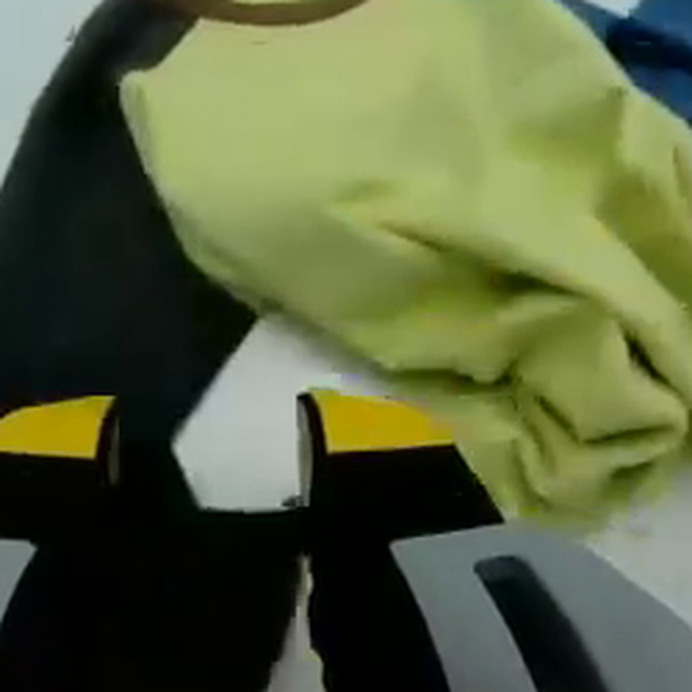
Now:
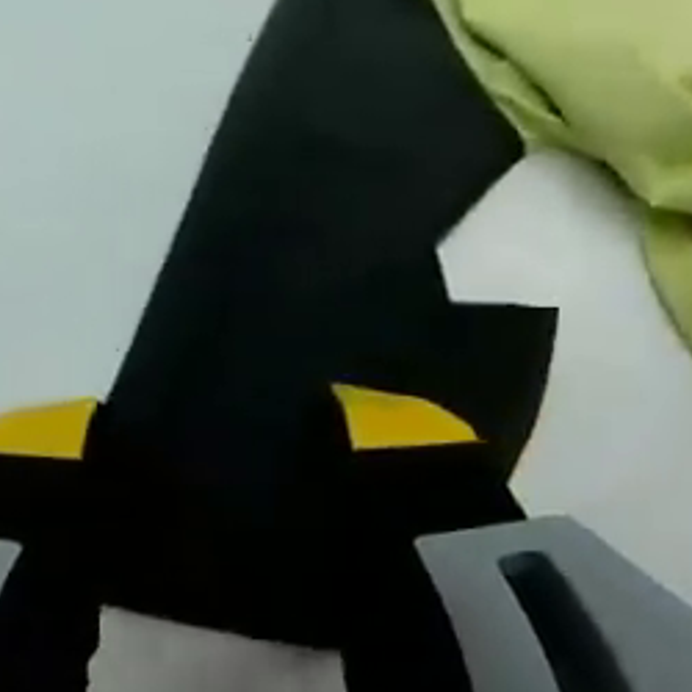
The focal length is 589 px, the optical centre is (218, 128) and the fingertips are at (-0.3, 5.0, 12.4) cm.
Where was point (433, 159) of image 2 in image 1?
[161, 343]
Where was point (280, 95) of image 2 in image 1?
[3, 295]
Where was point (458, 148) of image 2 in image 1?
[183, 328]
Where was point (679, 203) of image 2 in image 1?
[424, 363]
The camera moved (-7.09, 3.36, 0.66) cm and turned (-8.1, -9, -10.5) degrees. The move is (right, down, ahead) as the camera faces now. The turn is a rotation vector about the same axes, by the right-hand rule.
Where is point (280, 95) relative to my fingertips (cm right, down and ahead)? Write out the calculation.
Same point in image 1: (3, 295)
Lens distortion: too large to triangulate
Estimated depth ≈ 18.8 cm
Right of the camera = (x - centre x) · depth / focal length = (280 - 218) · 18.8 / 589 = 2.0 cm
Down from the camera = (y - centre y) · depth / focal length = (95 - 128) · 18.8 / 589 = -1.1 cm
From the fingertips = (right, down, depth) - fingertips = (2.0, -1.1, 18.8) - (-0.3, 5.0, 12.4) = (2.3, -6.1, 6.4) cm
Between the fingers? no
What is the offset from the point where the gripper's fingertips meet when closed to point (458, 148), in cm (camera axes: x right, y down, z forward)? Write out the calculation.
Same point in image 1: (183, 328)
Lens distortion: too large to triangulate
Estimated depth ≈ 17.4 cm
Right of the camera ≈ 7.5 cm
Down from the camera ≈ 0.6 cm
From the fingertips = (right, down, depth) - fingertips = (7.5, 0.6, 17.4) - (-0.3, 5.0, 12.4) = (7.8, -4.4, 5.0) cm
Between the fingers? no
